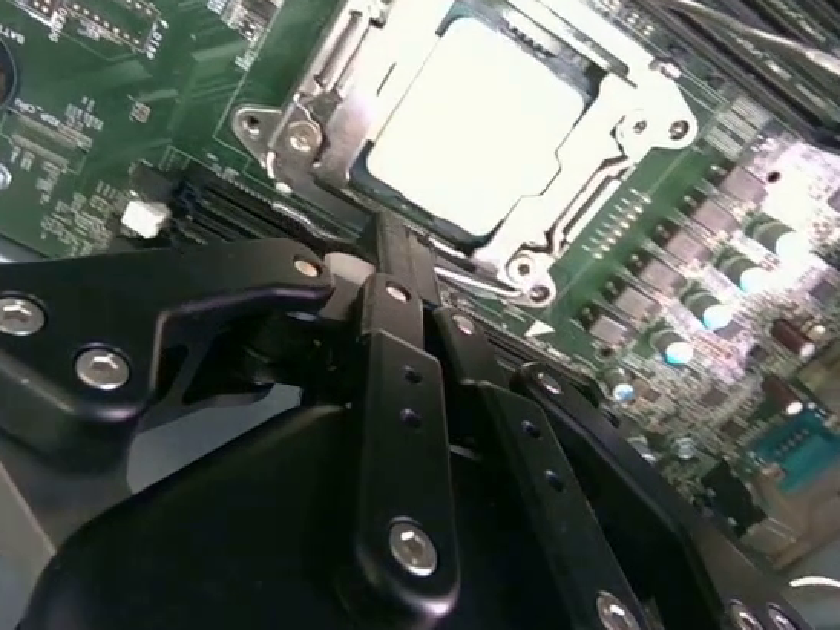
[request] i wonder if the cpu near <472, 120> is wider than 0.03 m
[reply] Yes
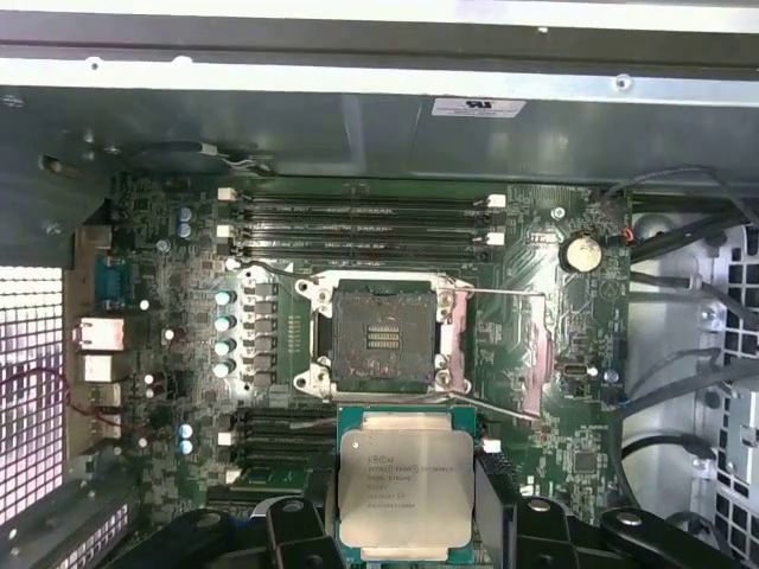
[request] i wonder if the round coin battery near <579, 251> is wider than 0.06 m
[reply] No
